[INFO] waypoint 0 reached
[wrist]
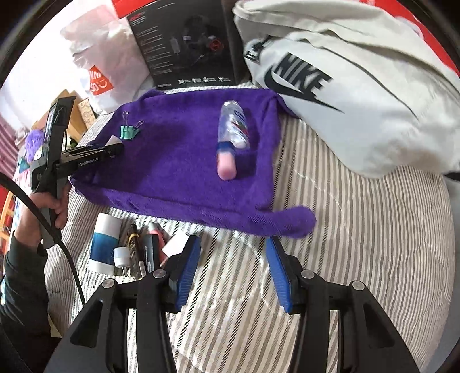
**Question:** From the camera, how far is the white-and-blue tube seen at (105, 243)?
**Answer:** 165 millimeters

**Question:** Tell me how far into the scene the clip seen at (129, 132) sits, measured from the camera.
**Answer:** 267 millimeters

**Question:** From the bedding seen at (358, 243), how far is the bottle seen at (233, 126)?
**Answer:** 194 millimeters

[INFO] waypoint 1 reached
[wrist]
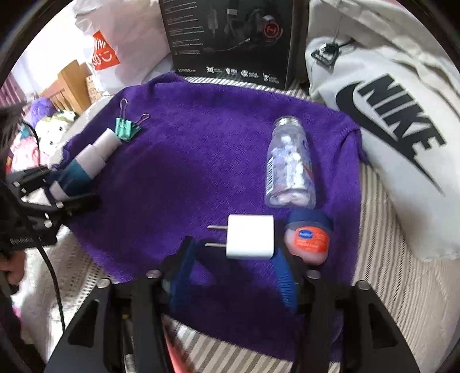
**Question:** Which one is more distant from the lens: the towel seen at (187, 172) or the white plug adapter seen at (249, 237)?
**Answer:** The towel

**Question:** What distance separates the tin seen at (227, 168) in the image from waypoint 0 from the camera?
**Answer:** 178 millimeters

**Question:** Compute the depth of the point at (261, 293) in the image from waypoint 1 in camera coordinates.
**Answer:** 107 millimeters

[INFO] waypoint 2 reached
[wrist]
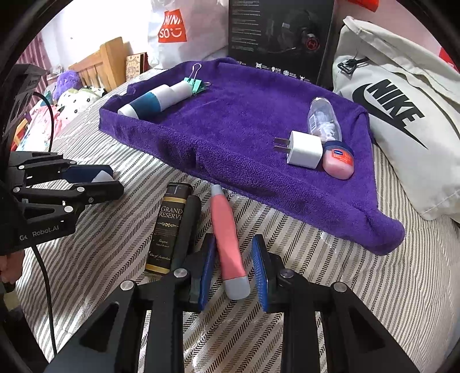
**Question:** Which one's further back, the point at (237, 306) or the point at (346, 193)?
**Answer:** The point at (346, 193)

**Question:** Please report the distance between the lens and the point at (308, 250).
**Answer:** 121 millimeters

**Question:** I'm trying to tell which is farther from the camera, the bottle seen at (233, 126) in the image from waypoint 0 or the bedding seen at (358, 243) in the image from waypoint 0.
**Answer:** The bottle

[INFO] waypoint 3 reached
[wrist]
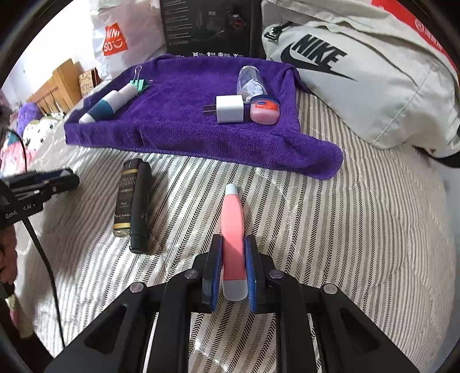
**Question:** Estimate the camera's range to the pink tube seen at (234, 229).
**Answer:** 119 millimeters

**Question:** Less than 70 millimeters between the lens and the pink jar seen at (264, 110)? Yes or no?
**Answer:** No

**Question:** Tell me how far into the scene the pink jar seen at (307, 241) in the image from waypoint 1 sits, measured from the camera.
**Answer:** 104 millimeters

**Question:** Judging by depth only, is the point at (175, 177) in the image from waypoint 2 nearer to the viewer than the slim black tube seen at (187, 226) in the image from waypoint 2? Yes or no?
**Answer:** No

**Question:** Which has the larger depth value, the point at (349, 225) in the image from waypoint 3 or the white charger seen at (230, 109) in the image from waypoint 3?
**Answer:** The white charger seen at (230, 109) in the image from waypoint 3

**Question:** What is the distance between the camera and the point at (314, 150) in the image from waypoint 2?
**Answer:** 139 millimeters

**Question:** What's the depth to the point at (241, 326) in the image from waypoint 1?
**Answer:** 93 millimeters

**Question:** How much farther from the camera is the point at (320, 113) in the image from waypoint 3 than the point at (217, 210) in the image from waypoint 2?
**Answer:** 81 millimeters

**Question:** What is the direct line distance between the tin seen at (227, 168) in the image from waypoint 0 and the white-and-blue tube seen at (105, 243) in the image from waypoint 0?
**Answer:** 171 millimeters

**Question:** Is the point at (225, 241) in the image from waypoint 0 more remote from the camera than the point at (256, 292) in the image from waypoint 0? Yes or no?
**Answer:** Yes

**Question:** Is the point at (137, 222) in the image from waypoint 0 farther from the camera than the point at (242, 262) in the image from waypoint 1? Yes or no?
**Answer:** Yes

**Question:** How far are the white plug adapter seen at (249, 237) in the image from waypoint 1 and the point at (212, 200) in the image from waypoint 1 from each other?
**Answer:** 52 millimeters

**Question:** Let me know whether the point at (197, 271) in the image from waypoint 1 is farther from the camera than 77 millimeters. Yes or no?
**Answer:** Yes

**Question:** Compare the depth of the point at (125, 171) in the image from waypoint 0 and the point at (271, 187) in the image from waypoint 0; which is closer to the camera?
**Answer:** The point at (271, 187) in the image from waypoint 0

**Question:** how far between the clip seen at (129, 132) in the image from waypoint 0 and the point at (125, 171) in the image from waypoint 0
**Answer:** 85 millimeters

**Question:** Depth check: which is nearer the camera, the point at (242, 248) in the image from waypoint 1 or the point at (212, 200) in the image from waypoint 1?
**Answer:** The point at (242, 248) in the image from waypoint 1

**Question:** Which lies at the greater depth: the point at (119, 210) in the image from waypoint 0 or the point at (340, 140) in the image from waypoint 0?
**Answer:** The point at (119, 210) in the image from waypoint 0

